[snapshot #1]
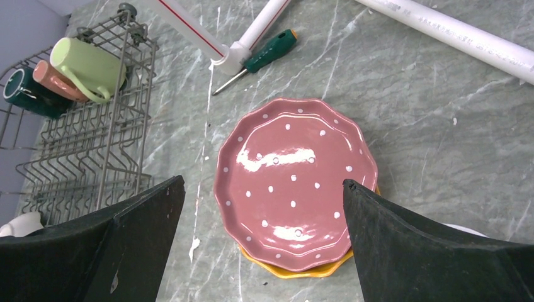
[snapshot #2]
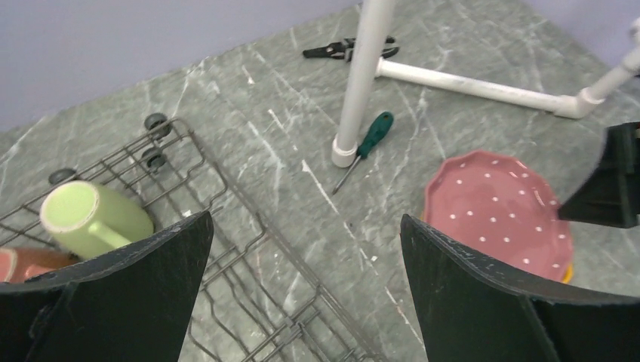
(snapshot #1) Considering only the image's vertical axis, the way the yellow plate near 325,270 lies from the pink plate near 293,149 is down.
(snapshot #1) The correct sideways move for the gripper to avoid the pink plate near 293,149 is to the left.
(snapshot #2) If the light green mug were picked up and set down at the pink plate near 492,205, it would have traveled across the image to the right.
